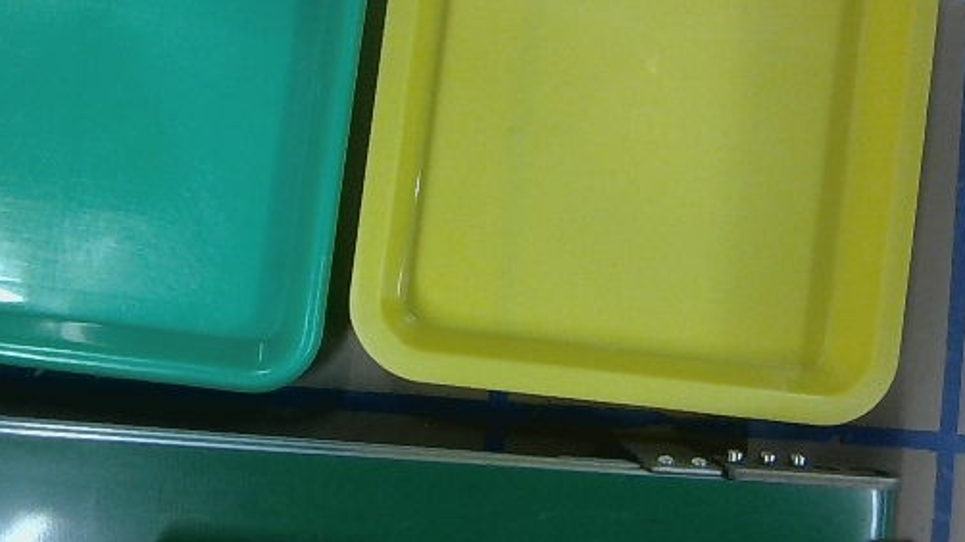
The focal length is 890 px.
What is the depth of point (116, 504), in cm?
35.7
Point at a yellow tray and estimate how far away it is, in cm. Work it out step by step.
Position in the image: (652, 97)
Opposite edges: (385, 48), (924, 108)
Apparent size = √((924 − 385)² + (108 − 48)²) = 542 px
True size ≈ 26.0 cm
Distance = focal length × true size ÷ apparent size = 890 × 26.0 ÷ 542 = 42.7 cm
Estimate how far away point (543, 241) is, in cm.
44.0
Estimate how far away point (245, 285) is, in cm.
42.3
